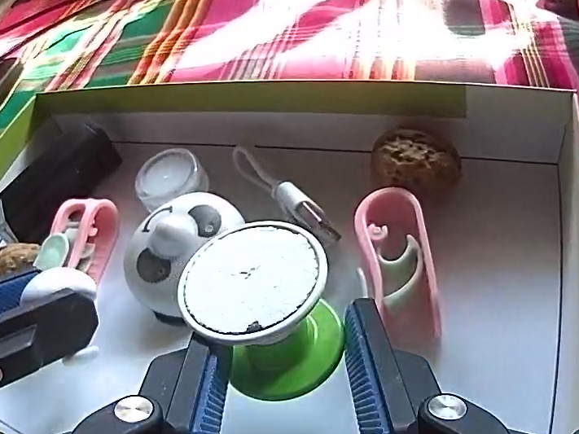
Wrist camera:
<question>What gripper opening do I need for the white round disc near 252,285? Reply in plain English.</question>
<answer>It's about 34 mm across.</answer>
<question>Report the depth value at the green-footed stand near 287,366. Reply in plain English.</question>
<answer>Estimated at 113 mm.</answer>
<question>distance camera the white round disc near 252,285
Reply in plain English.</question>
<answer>It's roughly 106 mm from the lens.</answer>
